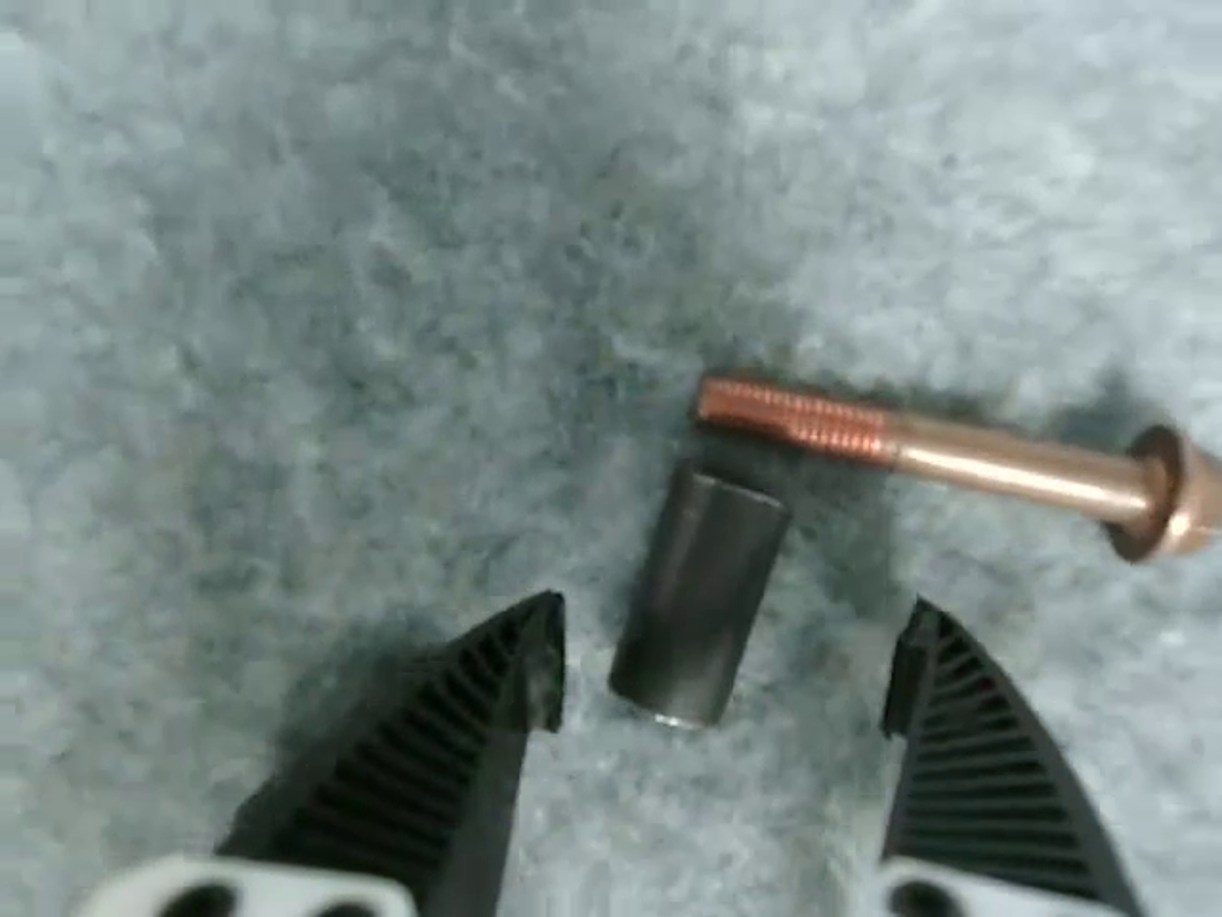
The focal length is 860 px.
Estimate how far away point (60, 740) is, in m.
0.137
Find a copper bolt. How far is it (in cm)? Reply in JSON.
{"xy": [955, 461], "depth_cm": 12.4}
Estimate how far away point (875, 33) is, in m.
0.134
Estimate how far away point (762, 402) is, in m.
0.127
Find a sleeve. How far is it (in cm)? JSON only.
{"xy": [701, 598], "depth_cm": 12.3}
